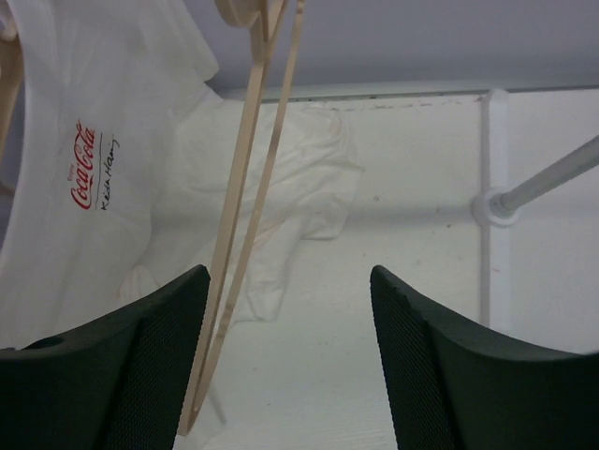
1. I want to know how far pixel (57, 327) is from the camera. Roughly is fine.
27 cm
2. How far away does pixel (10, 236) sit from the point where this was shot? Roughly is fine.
20 cm
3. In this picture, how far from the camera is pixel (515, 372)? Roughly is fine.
5 cm
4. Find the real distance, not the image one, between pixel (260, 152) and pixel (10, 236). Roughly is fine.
35 cm
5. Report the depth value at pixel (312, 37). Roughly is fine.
49 cm
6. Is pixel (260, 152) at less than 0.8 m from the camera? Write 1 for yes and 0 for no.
1
